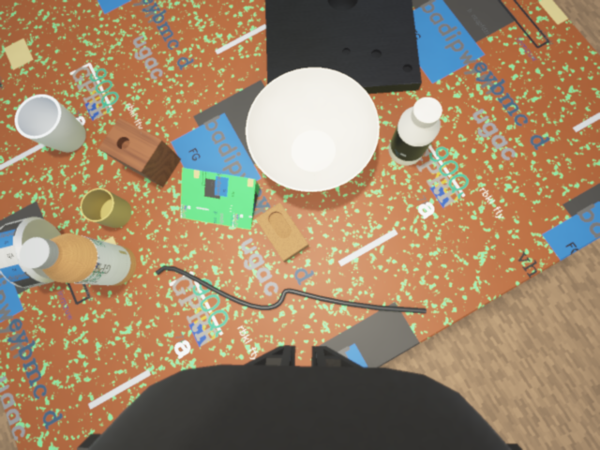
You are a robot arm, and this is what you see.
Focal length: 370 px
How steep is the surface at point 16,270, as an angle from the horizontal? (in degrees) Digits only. 40
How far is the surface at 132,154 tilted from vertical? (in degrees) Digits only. 90
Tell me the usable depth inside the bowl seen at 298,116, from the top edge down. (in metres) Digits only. 0.070
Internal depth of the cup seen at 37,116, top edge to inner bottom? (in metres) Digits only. 0.055
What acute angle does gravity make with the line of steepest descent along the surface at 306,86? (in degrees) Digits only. 31
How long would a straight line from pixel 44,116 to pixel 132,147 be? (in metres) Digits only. 0.170
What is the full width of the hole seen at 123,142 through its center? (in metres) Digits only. 0.017
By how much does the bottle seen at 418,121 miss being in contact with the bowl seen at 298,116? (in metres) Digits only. 0.024
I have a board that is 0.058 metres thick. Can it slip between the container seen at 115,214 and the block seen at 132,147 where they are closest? No
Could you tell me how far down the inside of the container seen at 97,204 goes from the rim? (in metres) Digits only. 0.040
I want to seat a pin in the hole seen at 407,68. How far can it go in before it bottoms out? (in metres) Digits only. 0.005
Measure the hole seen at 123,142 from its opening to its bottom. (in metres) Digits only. 0.011
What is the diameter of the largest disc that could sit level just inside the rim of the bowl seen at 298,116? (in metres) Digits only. 0.156
